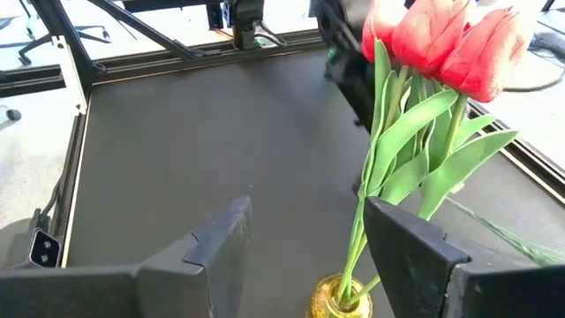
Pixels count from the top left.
The lateral and vertical move bringing the gripper in line with the tulips at (x=441, y=44) is 0.063 m to the right and 0.059 m up.
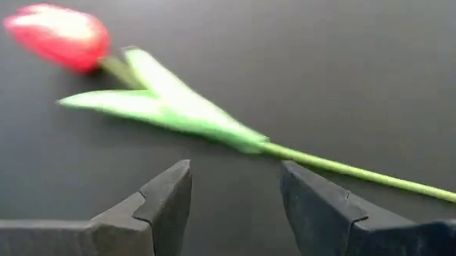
The lateral and vertical move bringing the gripper in line with the loose red tulip at (x=64, y=35) is 0.091 m to the left and 0.057 m up.
